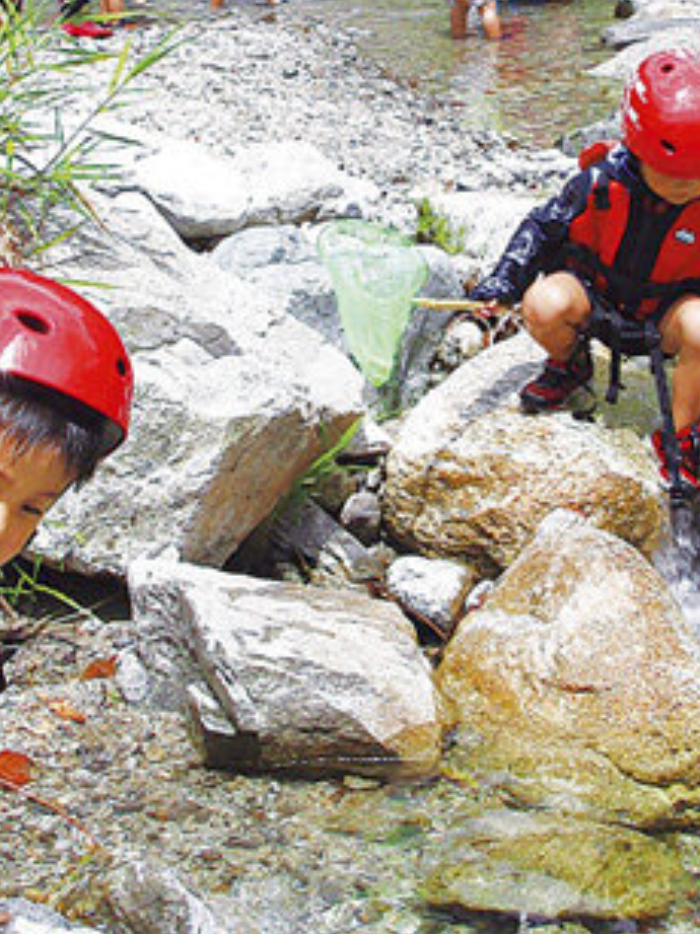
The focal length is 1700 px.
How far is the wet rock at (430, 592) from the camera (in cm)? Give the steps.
Endpoints: (386, 568), (464, 612)
Actual size ≈ 20.0 cm
Size in pixels = √((464 - 386)² + (612 - 568)²) = 90 px
Distance from the camera = focal length × actual size / size in pixels = 1700 × 20.0 / 90 = 377.8 cm
